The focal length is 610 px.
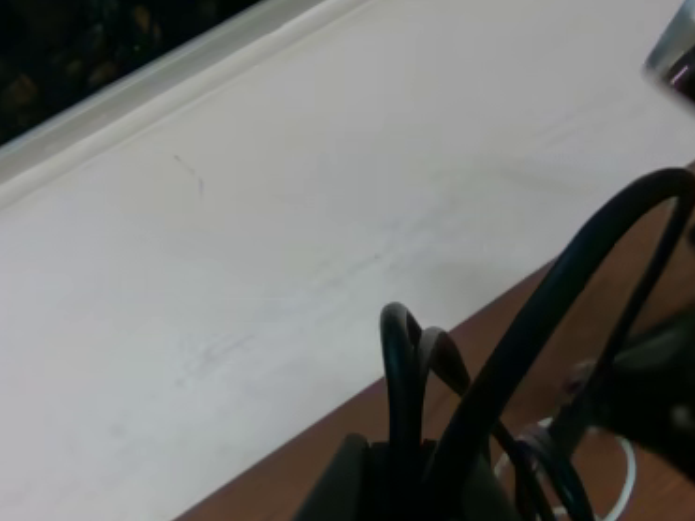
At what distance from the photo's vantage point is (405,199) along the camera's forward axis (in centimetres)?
57.0

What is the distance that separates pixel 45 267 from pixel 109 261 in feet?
0.143

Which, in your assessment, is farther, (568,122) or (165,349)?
(568,122)

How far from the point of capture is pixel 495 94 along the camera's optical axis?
55.2 centimetres

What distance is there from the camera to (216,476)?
2.112 ft

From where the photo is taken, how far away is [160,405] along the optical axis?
577 millimetres

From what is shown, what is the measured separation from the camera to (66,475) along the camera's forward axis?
1.888ft

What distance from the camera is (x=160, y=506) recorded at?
63.4cm

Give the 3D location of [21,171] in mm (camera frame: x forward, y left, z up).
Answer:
(449, 227, 63)

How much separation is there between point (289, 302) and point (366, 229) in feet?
0.323

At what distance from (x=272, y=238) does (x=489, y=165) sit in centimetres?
22.2

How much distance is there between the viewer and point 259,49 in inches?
18.07

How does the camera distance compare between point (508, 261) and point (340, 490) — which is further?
point (508, 261)

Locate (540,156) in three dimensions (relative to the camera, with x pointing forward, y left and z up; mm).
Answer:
(607, -198, 107)

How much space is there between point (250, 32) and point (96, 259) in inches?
8.28

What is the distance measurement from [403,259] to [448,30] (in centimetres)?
21.8

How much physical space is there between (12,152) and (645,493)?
543 mm

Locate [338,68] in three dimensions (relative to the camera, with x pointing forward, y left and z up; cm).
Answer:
(48.7, 0.6, 15.3)

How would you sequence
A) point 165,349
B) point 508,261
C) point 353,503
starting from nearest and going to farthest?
point 353,503 → point 165,349 → point 508,261

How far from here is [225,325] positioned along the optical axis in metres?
0.563

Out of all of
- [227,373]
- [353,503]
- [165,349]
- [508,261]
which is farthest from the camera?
[508,261]

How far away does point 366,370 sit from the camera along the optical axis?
654mm

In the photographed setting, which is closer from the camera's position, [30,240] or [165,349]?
[30,240]
